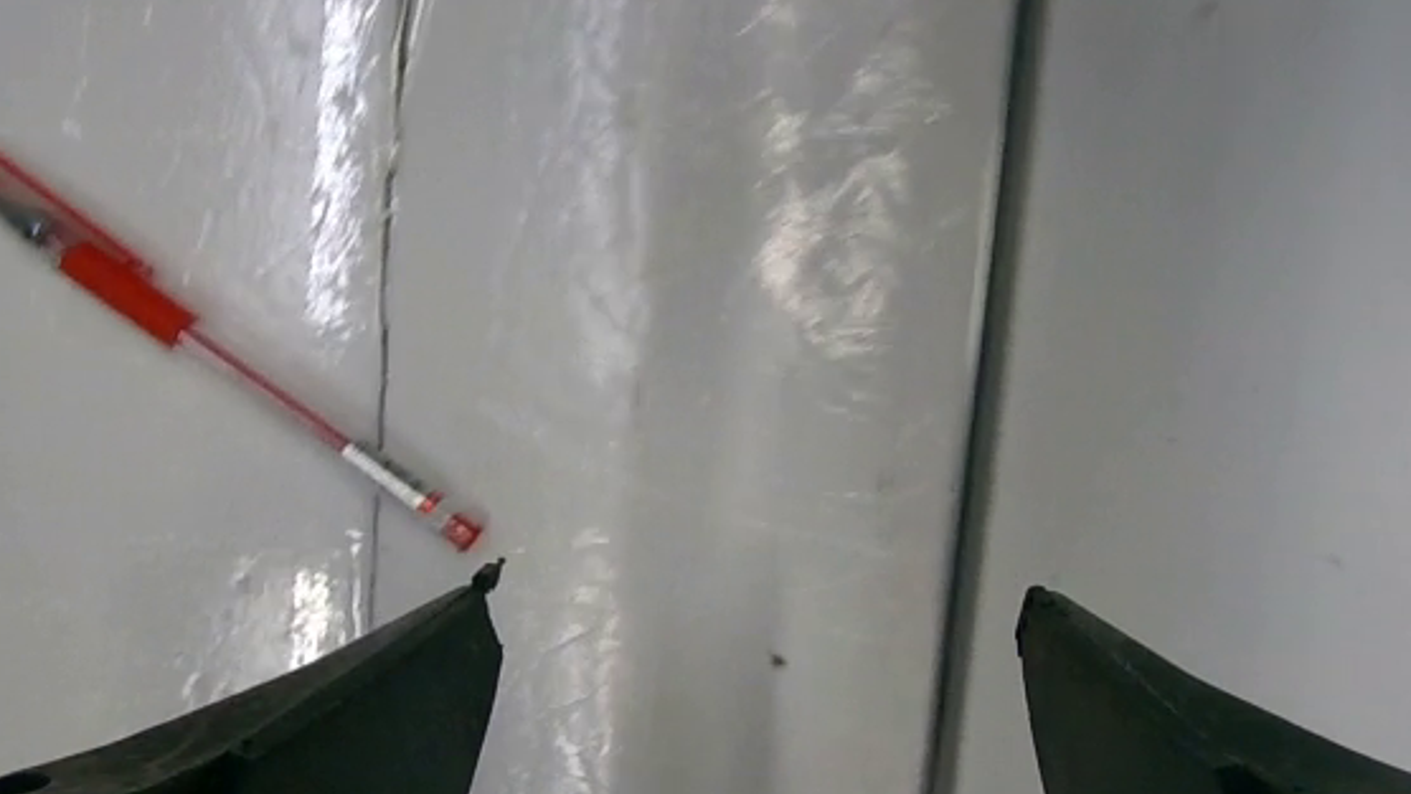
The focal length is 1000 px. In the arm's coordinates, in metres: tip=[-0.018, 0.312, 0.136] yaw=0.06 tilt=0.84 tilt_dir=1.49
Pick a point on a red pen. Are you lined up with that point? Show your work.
Red pen: at (57, 232)
Spot straight below the gripper: (709, 540)
Gap right in the image ≈ -0.153 m
Gap up in the image ≈ 0.075 m
Image right, in the arm's axes = (cos(yaw), sin(yaw)) = (cos(0.06), sin(0.06)) = (0.998, 0.060)
Image up, in the arm's axes = (-sin(yaw), cos(yaw)) = (-0.060, 0.998)
Move = gap right * image right + gap up * image up = -0.153 * (0.998, 0.060) + 0.075 * (-0.060, 0.998) = (-0.157, 0.066) m
Target = tip + move = (-0.018, 0.312) + (-0.157, 0.066) = (-0.175, 0.378) m
Length of the move = sqrt((-0.157)^2 + 0.066^2) = 0.170 m
Lined up (within 0.02 m)? 0.170 >= 0.02, so no
